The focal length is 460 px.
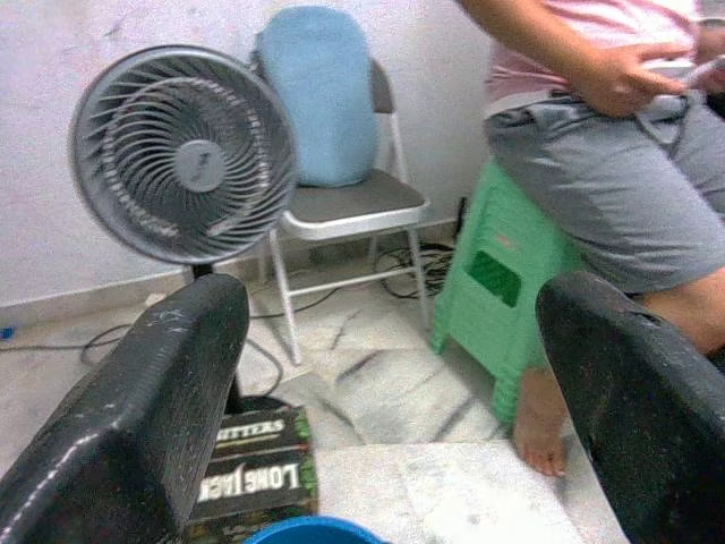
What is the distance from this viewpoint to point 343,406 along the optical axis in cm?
108.1

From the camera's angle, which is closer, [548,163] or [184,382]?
[184,382]

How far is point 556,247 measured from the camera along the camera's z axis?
0.87 meters

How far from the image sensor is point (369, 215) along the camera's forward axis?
1090mm

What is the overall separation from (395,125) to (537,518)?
102.6cm

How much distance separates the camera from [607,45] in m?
0.69

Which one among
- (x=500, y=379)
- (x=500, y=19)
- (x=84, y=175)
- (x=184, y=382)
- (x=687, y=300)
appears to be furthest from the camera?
(x=500, y=379)

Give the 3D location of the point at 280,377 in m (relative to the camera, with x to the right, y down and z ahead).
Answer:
(-0.209, 0.258, 1.141)

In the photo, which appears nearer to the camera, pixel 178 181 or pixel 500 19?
pixel 178 181

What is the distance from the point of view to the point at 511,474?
0.96 metres

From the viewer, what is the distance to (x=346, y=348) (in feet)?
4.07

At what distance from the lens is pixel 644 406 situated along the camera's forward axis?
6.6 centimetres

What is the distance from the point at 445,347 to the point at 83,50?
113.3 centimetres

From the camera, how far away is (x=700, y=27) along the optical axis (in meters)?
0.75

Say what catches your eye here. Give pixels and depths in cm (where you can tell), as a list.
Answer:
- chair (350, 204)
- green stool (500, 285): 102.1 cm
- dark box (255, 465): 79.6 cm

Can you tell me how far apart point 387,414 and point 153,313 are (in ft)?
3.44

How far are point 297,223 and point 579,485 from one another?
817 mm

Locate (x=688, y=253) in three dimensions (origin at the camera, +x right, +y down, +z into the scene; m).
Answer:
(0.427, -0.027, 0.603)
